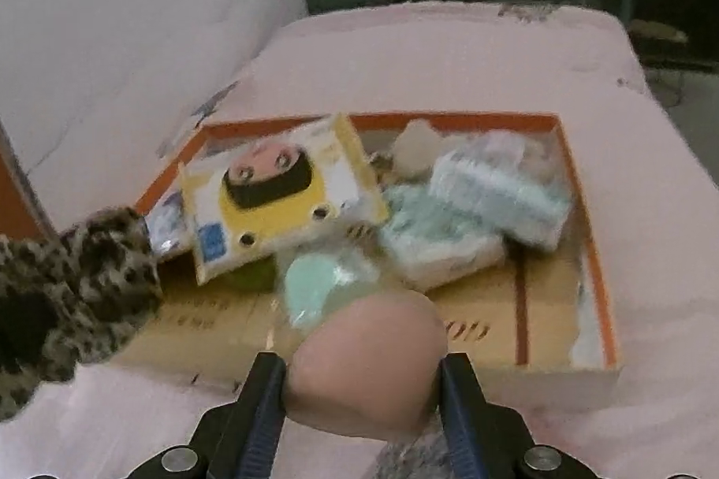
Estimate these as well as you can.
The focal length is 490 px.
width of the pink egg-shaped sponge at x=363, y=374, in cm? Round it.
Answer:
Maybe 3 centimetres.
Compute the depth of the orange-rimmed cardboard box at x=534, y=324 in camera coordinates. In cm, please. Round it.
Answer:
Depth: 24 centimetres.
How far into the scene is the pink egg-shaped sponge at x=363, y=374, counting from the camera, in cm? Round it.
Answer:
I'd estimate 11 centimetres.
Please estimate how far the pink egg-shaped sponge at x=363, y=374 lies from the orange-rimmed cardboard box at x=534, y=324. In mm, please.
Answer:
Just about 153 millimetres.
